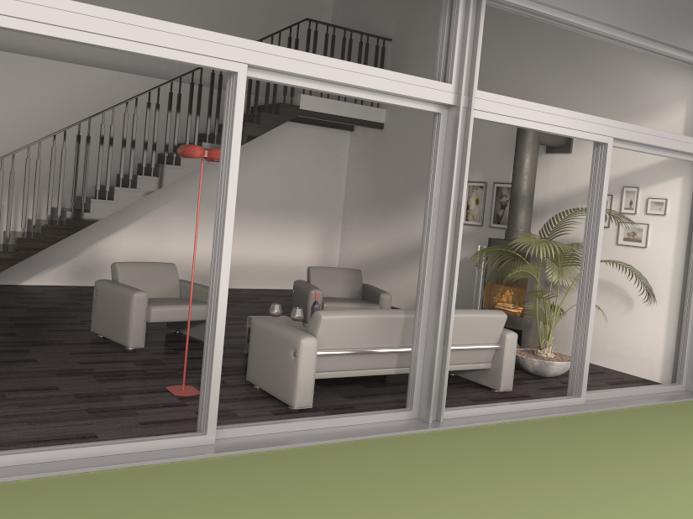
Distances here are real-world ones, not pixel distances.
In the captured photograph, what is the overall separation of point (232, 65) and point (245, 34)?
864 centimetres

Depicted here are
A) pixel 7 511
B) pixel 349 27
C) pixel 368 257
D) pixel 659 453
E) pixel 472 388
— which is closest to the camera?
pixel 7 511

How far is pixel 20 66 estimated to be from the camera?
32.0 ft

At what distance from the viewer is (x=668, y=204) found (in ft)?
23.9

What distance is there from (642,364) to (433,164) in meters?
3.78

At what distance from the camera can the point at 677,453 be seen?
198 inches

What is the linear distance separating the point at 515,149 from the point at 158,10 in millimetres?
6414

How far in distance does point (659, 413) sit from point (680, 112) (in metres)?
3.03

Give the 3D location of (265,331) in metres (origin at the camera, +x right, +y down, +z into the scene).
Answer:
(-0.60, 0.53, 5.61)

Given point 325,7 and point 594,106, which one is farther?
point 325,7

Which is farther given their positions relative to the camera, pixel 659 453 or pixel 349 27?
pixel 349 27

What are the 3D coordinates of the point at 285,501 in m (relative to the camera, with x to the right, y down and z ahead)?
(-0.30, 1.19, 3.71)

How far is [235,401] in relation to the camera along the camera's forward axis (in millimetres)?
5384

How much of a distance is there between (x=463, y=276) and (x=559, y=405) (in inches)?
160

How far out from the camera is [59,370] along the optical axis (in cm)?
584

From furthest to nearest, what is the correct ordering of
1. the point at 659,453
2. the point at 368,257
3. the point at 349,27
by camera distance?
the point at 349,27, the point at 368,257, the point at 659,453

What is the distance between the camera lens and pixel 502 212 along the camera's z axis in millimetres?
9253

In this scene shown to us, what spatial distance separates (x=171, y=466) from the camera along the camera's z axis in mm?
4052

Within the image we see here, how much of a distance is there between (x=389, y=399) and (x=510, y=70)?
517 cm

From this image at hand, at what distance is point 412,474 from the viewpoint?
4.22m

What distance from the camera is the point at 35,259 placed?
33.3 feet

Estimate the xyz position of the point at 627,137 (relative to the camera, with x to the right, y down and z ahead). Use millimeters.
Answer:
(2317, -1006, 6006)

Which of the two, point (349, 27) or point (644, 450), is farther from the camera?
point (349, 27)
